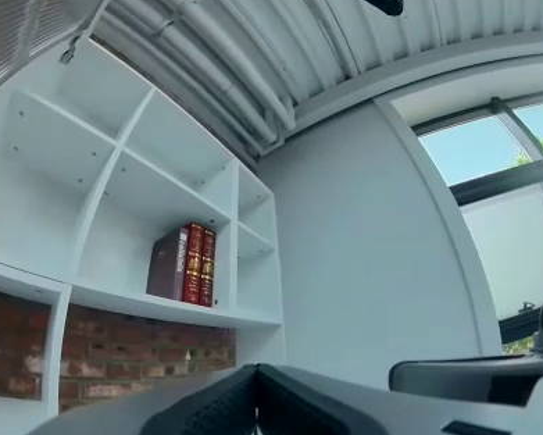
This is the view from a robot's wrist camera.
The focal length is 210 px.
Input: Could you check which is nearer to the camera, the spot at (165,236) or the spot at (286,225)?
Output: The spot at (165,236)
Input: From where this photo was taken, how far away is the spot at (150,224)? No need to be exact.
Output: 0.66 m
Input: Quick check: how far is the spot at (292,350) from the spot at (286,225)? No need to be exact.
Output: 0.75 m
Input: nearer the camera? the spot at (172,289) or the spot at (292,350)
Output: The spot at (172,289)
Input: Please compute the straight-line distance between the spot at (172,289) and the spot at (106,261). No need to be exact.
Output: 0.23 m
